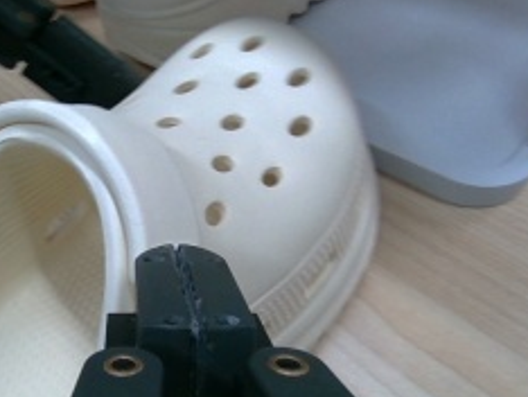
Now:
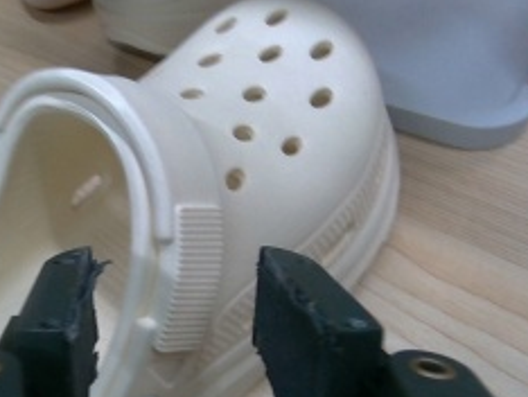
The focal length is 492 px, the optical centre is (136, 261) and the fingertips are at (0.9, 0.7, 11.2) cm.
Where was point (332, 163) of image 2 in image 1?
[312, 195]
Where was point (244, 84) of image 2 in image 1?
[222, 112]
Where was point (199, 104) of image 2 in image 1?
[176, 133]
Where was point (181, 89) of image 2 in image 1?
[157, 117]
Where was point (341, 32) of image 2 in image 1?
[318, 60]
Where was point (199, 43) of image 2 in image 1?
[176, 70]
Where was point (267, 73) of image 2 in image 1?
[245, 100]
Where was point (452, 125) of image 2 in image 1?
[443, 178]
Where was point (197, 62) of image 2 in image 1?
[173, 89]
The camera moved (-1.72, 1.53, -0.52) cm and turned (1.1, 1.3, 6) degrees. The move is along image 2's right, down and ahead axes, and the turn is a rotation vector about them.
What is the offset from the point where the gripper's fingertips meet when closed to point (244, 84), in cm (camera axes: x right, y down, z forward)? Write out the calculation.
Same point in image 1: (222, 112)
Lens distortion: small
With the camera's turn undone = (222, 112) rotated by (-1.1, -1.3, -6) degrees = (195, 115)
Shift in x = 195 - 244 = -49 px
Pixels from centre = 195 - 136 = 59 px
Depth = (focal length * move right - pixels from centre * move ahead) / shift = (492 * (-1.72) - 59 * (-0.52)) / (-49) = (-846.24 - (-30.68)) / (-49) = -815.56 / (-49) = 16.6 cm
Right of the camera = (x - centre x) * depth / focal length = (244 - 136) * 16.6 / 492 = 3.6 cm
Down from the camera = (y - centre y) * depth / focal length = (84 - 261) * 16.6 / 492 = -6.0 cm
From the fingertips = (right, down, depth) - fingertips = (3.6, -6.0, 16.6) - (0.9, 0.7, 11.2) = (2.7, -6.7, 5.4) cm
Would closing now pinch that exact spot? no
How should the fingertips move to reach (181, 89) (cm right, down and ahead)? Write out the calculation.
Same point in image 1: (157, 117)
Lens distortion: small
With the camera's turn undone = (157, 117) rotated by (-1.1, -1.3, -6) degrees = (131, 126)
Shift in x = 131 - 181 = -50 px
Pixels from centre = 131 - 136 = -5 px
Depth = (focal length * move right - pixels from centre * move ahead) / shift = (492 * (-1.72) - (-5) * (-0.52)) / (-50) = (-846.24 - 2.6) / (-50) = -848.84 / (-50) = 17.0 cm
Right of the camera = (x - centre x) * depth / focal length = (181 - 136) * 17.0 / 492 = 1.6 cm
Down from the camera = (y - centre y) * depth / focal length = (89 - 261) * 17.0 / 492 = -5.9 cm
From the fingertips = (right, down, depth) - fingertips = (1.6, -5.9, 17.0) - (0.9, 0.7, 11.2) = (0.7, -6.6, 5.8) cm
Would closing now pinch that exact spot? no
